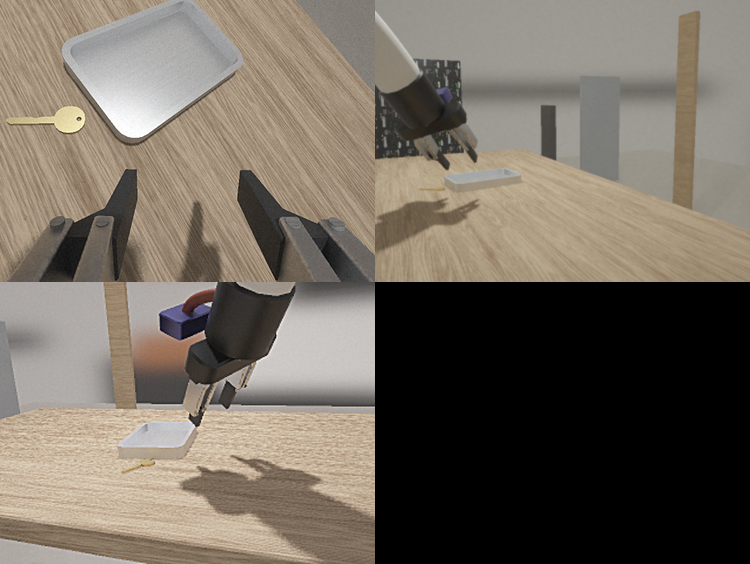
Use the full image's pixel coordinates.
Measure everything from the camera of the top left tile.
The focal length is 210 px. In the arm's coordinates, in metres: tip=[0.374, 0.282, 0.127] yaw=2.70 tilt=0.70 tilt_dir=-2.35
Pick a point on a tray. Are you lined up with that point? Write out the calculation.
Tray: pixel (151, 65)
Where the gripper would land if it went straight down: (159, 191)
Error right in the image ~ -0.012 m
Error up in the image ~ 0.119 m
Image right, in the arm's axes = (cos(yaw), sin(yaw)) = (cos(2.70), sin(2.70)) = (-0.904, 0.427)
Image up, in the arm's axes = (-sin(yaw), cos(yaw)) = (-0.427, -0.904)
Move = error right * image right + error up * image up = -0.012 * (-0.904, 0.427) + 0.119 * (-0.427, -0.904) = (-0.040, -0.113) m
New position = tip + move = (0.374, 0.282) + (-0.040, -0.113) = (0.334, 0.169) m
Distance to move = sqrt((-0.040)**2 + (-0.113)**2) = 0.120 m
Lined up (within 0.02 m)? 0.120 >= 0.02, so no
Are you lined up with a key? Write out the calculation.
Key: pixel (60, 120)
Where the gripper would land if it went straight down: (159, 191)
Error right in the image ~ -0.083 m
Error up in the image ~ 0.052 m
Image right, in the arm's axes = (cos(yaw), sin(yaw)) = (cos(2.70), sin(2.70)) = (-0.904, 0.427)
Image up, in the arm's axes = (-sin(yaw), cos(yaw)) = (-0.427, -0.904)
Move = error right * image right + error up * image up = -0.083 * (-0.904, 0.427) + 0.052 * (-0.427, -0.904) = (0.053, -0.082) m
New position = tip + move = (0.374, 0.282) + (0.053, -0.082) = (0.427, 0.200) m
Distance to move = sqrt(0.053**2 + (-0.082)**2) = 0.098 m
Lined up (within 0.02 m)? 0.098 >= 0.02, so no
